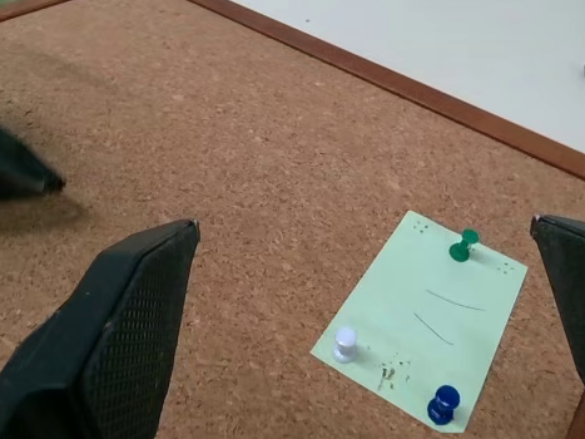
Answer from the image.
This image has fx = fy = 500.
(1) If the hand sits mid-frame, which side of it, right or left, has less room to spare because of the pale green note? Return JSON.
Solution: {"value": "right"}
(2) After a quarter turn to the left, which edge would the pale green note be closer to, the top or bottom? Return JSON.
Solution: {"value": "top"}
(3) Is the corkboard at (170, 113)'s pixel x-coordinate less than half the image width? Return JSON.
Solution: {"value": "yes"}
